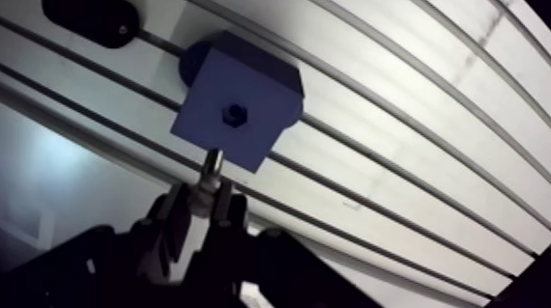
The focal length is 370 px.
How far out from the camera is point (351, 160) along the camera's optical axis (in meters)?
0.366

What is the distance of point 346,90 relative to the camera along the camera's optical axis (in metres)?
0.330

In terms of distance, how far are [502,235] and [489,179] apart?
0.108m

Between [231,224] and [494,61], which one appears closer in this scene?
[231,224]

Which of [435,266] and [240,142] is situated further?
[435,266]

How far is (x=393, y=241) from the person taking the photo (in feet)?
1.378

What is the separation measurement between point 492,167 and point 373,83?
0.181 m

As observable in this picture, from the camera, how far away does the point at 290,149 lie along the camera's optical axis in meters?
0.360

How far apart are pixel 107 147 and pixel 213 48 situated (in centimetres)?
18.7

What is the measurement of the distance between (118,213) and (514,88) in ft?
1.494

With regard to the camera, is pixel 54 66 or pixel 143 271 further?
pixel 54 66

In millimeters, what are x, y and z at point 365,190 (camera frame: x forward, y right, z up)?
(383, 95, -39)

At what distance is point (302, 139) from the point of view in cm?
35.5

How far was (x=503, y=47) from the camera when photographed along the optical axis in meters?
0.302

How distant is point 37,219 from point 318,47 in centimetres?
38.9

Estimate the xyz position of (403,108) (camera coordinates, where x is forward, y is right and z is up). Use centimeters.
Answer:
(33.8, 12.2, 4.4)

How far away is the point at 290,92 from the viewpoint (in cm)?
25.9

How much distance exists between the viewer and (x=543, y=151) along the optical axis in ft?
1.176

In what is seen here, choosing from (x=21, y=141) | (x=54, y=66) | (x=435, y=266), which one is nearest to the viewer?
(x=54, y=66)

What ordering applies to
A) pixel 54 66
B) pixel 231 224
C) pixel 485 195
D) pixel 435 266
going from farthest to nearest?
pixel 435 266 > pixel 485 195 > pixel 54 66 > pixel 231 224

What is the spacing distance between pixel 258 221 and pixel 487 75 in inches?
11.23

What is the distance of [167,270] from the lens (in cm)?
13.6

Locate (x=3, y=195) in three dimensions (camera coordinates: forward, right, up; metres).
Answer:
(0.376, -0.345, -0.051)
